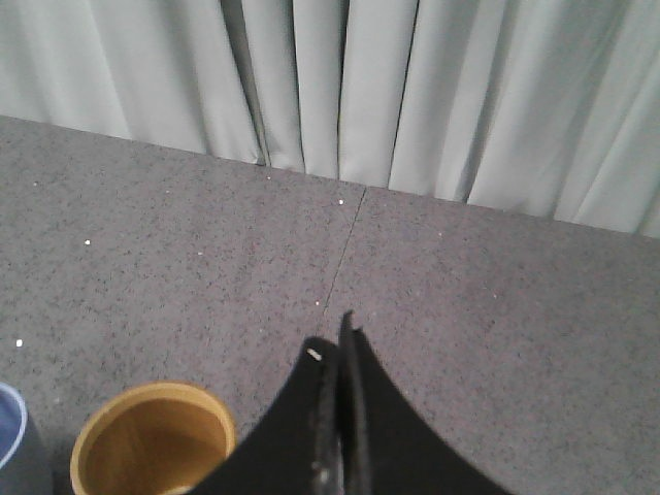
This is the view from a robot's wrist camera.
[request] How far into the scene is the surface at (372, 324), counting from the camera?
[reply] About 20.2 in.
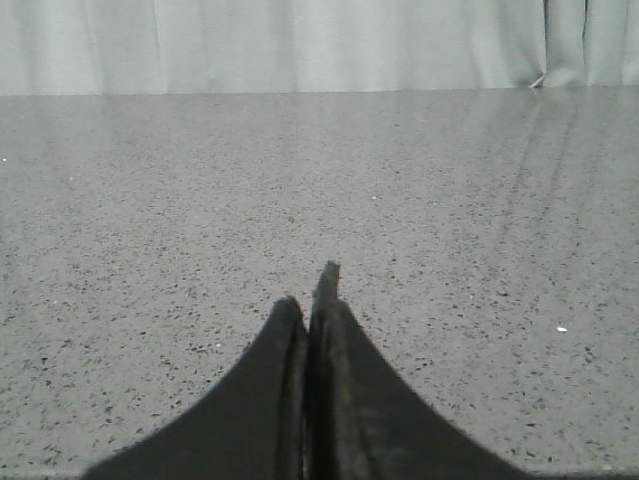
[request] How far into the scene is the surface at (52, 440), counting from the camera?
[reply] About 8.2 in.
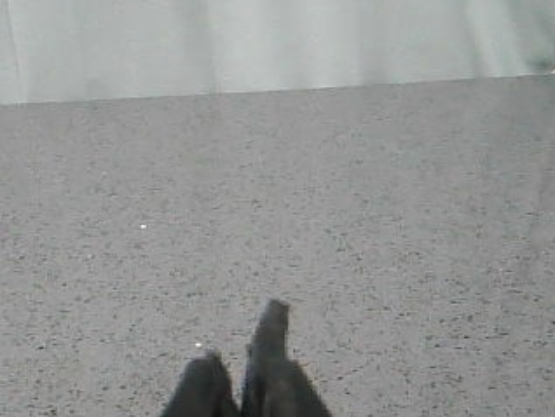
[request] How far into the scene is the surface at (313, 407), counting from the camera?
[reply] About 3.9 in.
